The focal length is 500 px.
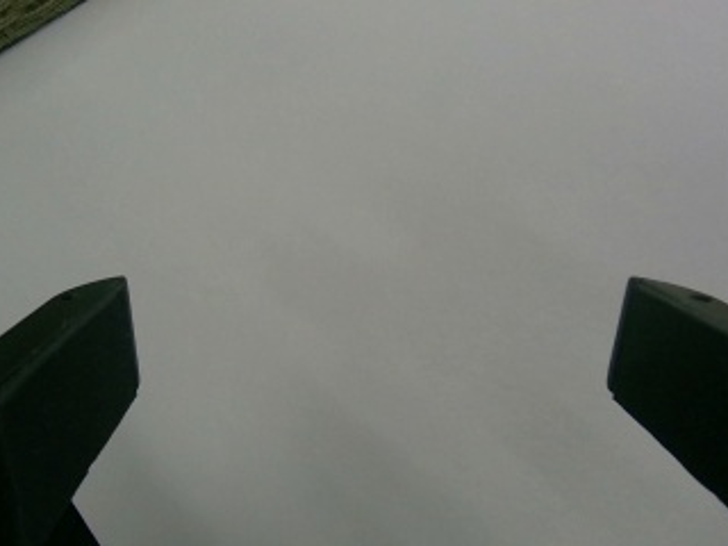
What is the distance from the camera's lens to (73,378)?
0.068m

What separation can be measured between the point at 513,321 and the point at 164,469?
164 millimetres

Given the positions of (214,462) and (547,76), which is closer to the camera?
(214,462)

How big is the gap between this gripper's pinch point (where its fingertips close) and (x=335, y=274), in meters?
0.130

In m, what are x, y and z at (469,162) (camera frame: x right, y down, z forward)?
(0.055, -0.058, 0.265)

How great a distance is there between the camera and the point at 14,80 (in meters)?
0.326

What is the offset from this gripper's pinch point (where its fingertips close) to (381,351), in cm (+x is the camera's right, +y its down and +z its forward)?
(0.8, 2.9, 11.0)

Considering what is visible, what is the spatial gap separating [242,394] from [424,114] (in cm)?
18.1

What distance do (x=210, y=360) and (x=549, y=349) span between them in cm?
15.1

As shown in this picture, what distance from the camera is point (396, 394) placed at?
0.213m

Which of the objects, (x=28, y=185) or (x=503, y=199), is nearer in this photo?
(x=503, y=199)

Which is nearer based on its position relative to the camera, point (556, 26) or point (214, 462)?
point (214, 462)

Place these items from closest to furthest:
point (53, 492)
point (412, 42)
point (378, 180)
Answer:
point (53, 492) < point (378, 180) < point (412, 42)

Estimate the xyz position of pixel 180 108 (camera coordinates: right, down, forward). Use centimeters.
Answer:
(-11.5, -10.4, 30.2)

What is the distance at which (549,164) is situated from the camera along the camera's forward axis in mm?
261

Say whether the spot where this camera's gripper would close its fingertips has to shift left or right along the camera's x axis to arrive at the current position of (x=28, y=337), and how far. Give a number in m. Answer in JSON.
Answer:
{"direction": "left", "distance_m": 0.046}

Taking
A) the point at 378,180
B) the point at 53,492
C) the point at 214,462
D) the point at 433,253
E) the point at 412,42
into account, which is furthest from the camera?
the point at 412,42

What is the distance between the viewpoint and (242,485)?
200mm

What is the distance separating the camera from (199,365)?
22.4cm

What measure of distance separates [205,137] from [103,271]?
9.8 cm

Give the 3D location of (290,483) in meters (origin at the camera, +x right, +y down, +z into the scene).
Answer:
(-0.030, 0.086, 0.199)

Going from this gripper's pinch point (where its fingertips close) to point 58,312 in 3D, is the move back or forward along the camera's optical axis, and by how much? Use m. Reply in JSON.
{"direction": "back", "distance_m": 0.040}

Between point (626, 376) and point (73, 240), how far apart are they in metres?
0.270

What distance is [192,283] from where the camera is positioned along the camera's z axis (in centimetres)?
24.4

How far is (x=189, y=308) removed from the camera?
238 millimetres

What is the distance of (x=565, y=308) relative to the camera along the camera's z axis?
226 mm

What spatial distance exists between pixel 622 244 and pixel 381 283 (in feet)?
0.370
